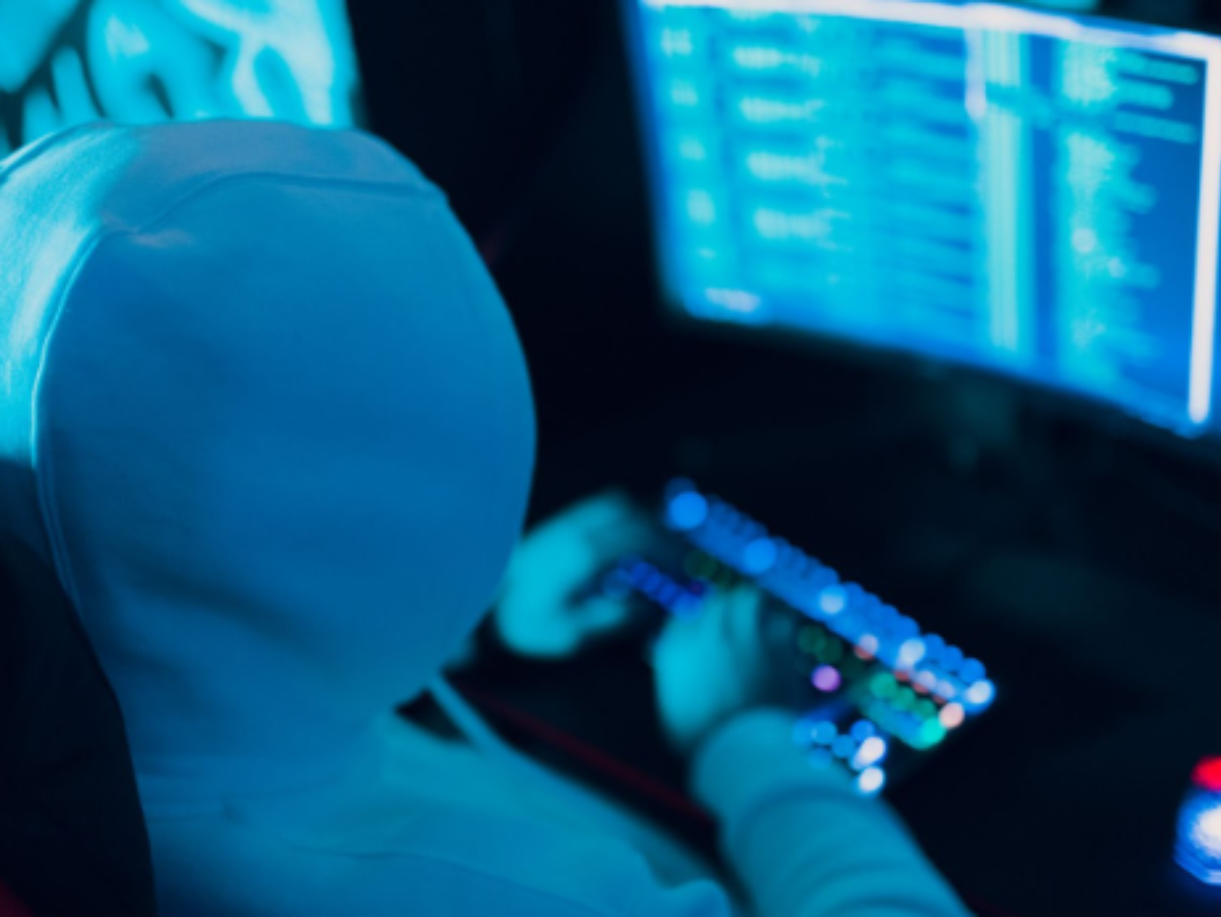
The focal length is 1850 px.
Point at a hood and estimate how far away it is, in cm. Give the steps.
Position in the image: (228, 429)
Edges: (75, 133), (381, 714)
Size in the image = sqrt((381 - 75)^2 + (714 - 133)^2) = 657 px
Physical size: about 34.0 cm
Depth = focal length * physical size / size in the image = 1850 * 34.0 / 657 = 95.7 cm
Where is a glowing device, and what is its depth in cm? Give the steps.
Position in the image: (828, 635)
Edges: (664, 524), (955, 730)
Size in the image = sqrt((955 - 664)^2 + (730 - 524)^2) = 357 px
Physical size: about 25.6 cm
Depth = focal length * physical size / size in the image = 1850 * 25.6 / 357 = 132.7 cm
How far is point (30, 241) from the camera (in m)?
0.931
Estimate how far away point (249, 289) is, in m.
0.931
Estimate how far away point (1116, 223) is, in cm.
130.7
